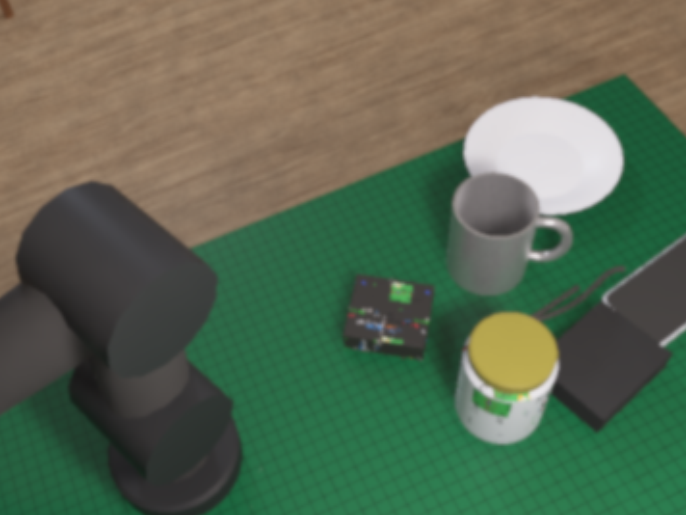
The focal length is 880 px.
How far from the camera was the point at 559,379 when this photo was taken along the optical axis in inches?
32.24

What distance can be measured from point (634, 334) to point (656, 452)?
0.108 m

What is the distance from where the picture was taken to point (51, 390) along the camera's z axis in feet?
2.815

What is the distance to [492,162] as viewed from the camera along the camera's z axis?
3.271 feet

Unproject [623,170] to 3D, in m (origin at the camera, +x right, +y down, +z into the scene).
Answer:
(0.306, -0.095, 0.993)

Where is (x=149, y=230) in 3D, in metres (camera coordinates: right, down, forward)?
(-0.124, -0.017, 0.556)

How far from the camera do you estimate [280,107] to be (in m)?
2.202

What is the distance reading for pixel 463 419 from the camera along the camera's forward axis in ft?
2.676

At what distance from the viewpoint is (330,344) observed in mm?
880

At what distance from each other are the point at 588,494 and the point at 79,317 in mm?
484

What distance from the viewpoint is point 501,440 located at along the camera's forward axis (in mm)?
805

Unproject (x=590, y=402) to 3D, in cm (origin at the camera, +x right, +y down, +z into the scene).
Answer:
(22.0, 12.9, 80.5)

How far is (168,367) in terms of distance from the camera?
0.629 metres

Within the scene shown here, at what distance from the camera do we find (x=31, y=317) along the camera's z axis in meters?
0.563

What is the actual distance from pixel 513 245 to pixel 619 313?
122 millimetres
